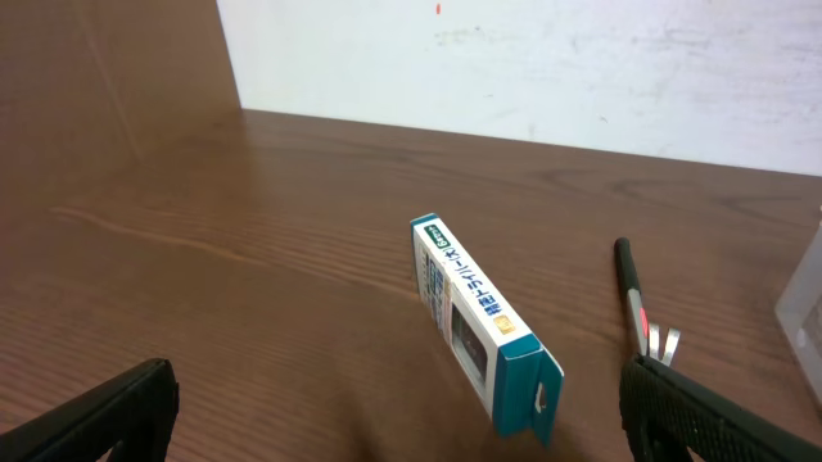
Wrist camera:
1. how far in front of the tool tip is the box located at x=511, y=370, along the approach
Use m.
0.086 m
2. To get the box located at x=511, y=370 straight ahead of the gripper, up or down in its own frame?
Down
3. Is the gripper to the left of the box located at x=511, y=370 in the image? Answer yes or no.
Yes
